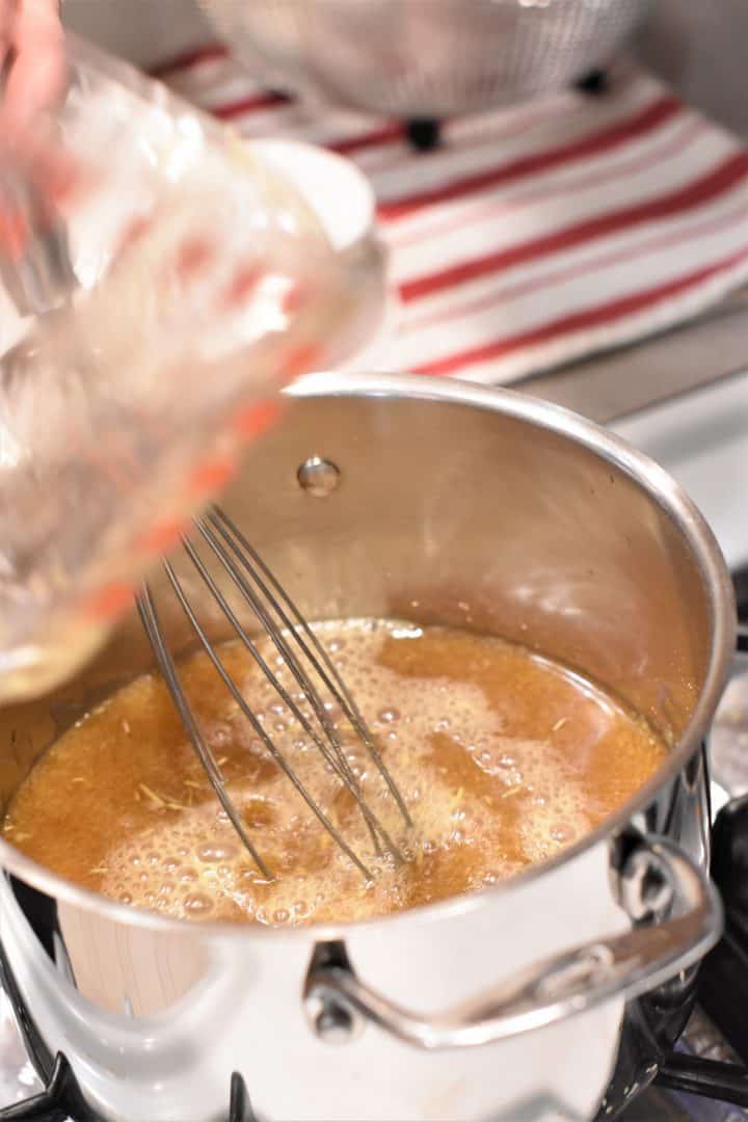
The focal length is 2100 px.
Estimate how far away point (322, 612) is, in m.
0.803
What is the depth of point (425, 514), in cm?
76.8
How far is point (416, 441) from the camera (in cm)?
73.6
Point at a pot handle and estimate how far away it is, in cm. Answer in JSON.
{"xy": [550, 977], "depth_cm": 55.7}
